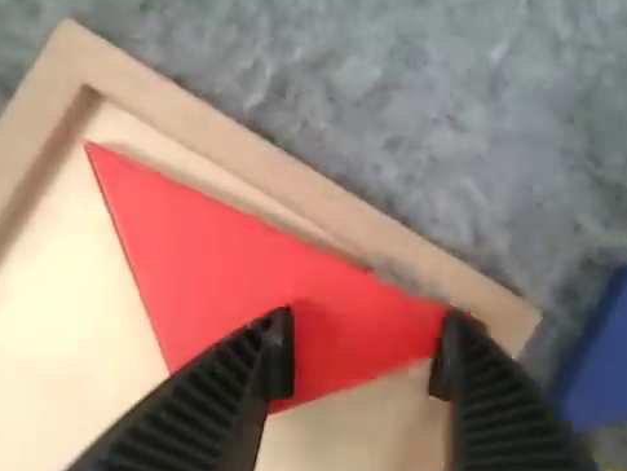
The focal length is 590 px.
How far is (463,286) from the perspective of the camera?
0.138 m

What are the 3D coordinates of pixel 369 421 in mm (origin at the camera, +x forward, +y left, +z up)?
(142, -13, -45)

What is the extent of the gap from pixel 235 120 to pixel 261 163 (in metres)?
0.015

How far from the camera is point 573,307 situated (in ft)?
0.484

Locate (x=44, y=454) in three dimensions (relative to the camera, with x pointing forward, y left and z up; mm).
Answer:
(138, 62, -51)

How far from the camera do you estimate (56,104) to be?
0.129 metres

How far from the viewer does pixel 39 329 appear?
0.449 feet

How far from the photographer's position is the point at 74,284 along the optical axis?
5.39 inches

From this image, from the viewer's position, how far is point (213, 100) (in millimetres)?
139

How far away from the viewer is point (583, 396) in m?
0.142

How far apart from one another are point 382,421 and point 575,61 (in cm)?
10.0

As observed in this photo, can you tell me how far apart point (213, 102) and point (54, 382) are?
0.075 meters

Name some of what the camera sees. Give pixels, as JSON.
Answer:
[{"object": "red triangle", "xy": [234, 273]}]

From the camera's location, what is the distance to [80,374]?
0.453ft

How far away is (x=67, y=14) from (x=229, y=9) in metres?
0.037
